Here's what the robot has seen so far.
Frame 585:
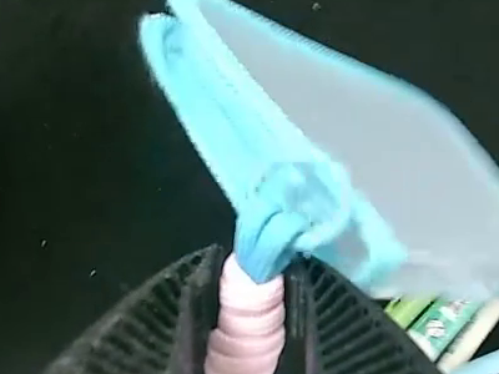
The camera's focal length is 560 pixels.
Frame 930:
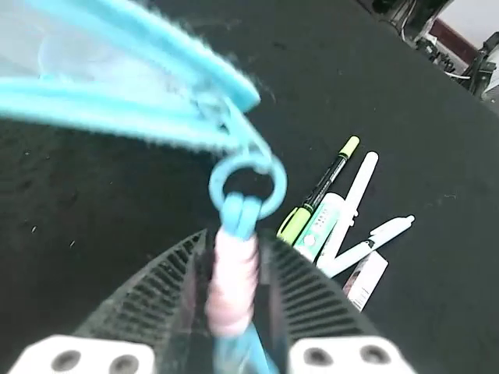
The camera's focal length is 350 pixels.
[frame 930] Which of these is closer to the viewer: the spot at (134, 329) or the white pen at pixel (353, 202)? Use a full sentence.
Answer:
Out of the spot at (134, 329) and the white pen at pixel (353, 202), closest to the camera is the spot at (134, 329).
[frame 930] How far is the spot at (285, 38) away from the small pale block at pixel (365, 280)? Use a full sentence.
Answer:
The Euclidean distance from the spot at (285, 38) to the small pale block at pixel (365, 280) measures 23.8 centimeters.
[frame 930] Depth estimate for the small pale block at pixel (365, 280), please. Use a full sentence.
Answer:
The small pale block at pixel (365, 280) appears at a camera distance of 27.9 centimeters.
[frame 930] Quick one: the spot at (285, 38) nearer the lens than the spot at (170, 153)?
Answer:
Nope.
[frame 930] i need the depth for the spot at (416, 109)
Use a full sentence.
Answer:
The scene depth at the spot at (416, 109) is 36.7 centimeters.
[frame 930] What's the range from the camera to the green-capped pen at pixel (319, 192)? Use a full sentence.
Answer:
Judging by eye, the green-capped pen at pixel (319, 192) is 30.3 centimeters from the camera.
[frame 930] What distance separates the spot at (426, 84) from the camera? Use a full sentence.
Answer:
The camera's distance to the spot at (426, 84) comes out to 38.1 centimeters.
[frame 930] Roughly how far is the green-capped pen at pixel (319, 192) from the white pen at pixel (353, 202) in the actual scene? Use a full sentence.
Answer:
The Euclidean distance from the green-capped pen at pixel (319, 192) to the white pen at pixel (353, 202) measures 3.2 centimeters.
